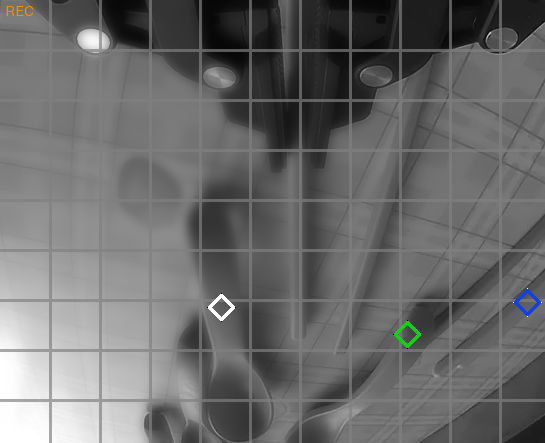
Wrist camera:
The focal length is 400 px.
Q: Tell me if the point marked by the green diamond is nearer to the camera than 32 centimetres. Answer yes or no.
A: Yes
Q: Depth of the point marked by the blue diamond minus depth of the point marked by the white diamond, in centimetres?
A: Around 3.1 centimetres
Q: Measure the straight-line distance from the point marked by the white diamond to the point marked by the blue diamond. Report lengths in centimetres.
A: Around 15.8 centimetres
